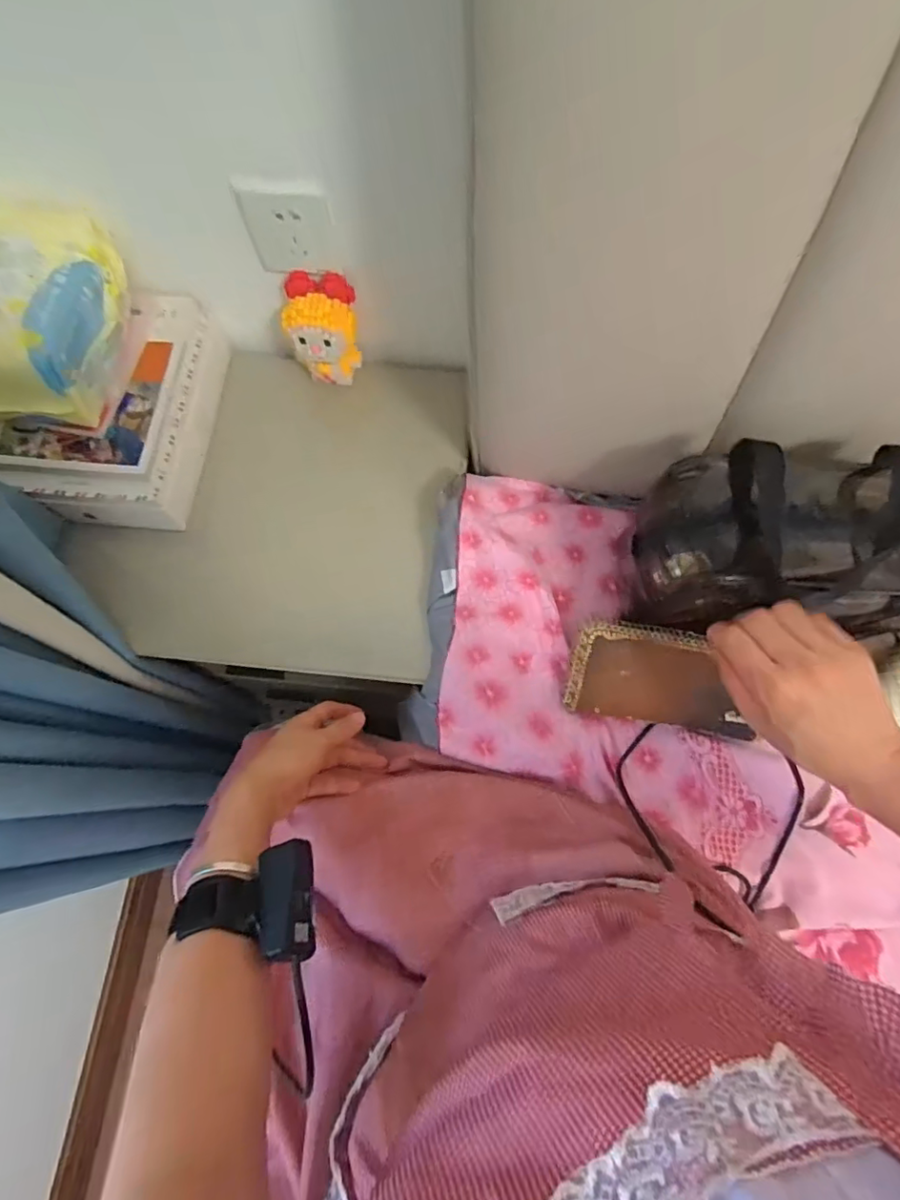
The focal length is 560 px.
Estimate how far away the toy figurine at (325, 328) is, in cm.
65.2
